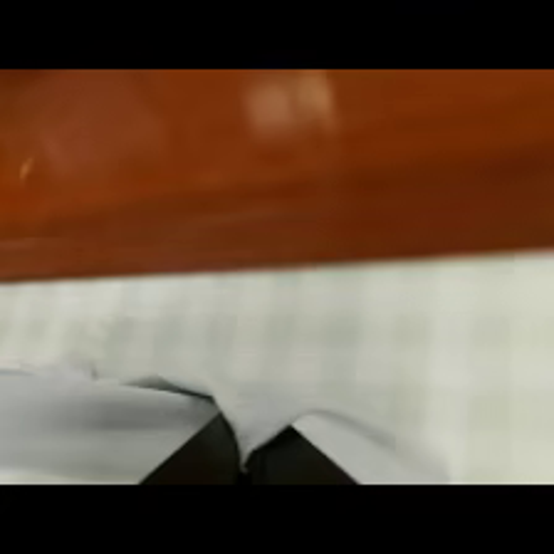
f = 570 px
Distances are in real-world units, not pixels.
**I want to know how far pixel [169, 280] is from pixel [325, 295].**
0.226 m

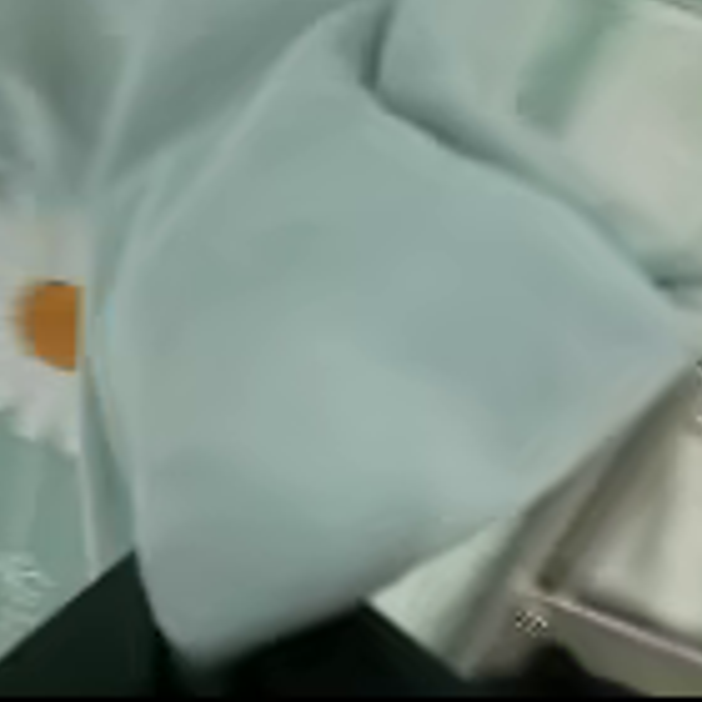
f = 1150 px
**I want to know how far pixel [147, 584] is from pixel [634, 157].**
0.271 m

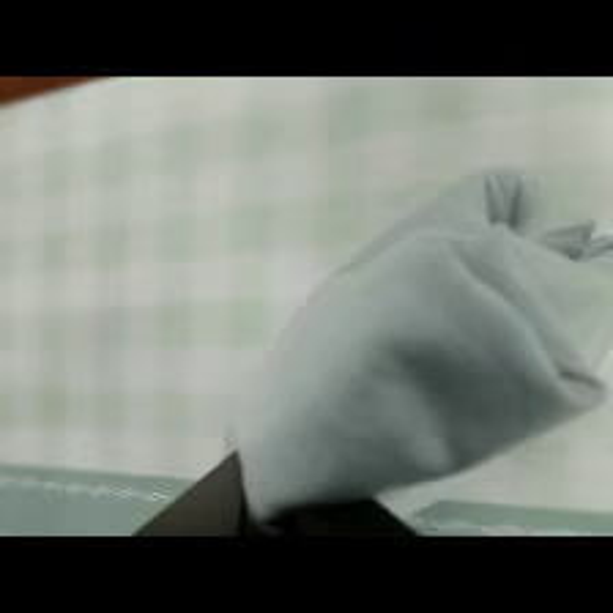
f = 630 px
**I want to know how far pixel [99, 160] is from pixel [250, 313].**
0.238 m

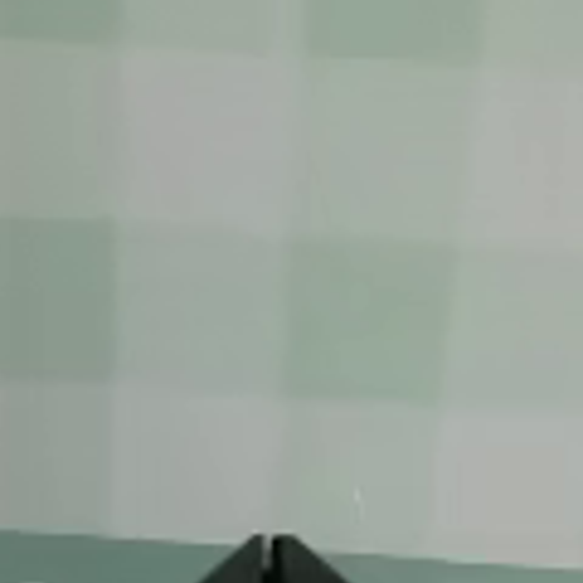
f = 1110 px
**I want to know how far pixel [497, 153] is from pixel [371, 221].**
0.034 m

